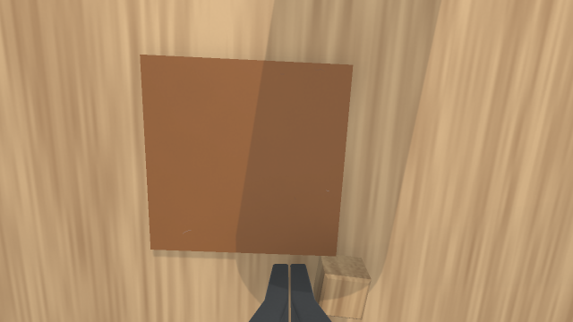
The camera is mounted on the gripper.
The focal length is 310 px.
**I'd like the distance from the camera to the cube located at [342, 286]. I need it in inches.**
4.5 inches.

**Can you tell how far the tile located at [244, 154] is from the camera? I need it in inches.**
4.6 inches.

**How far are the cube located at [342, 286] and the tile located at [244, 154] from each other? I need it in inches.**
2.4 inches.

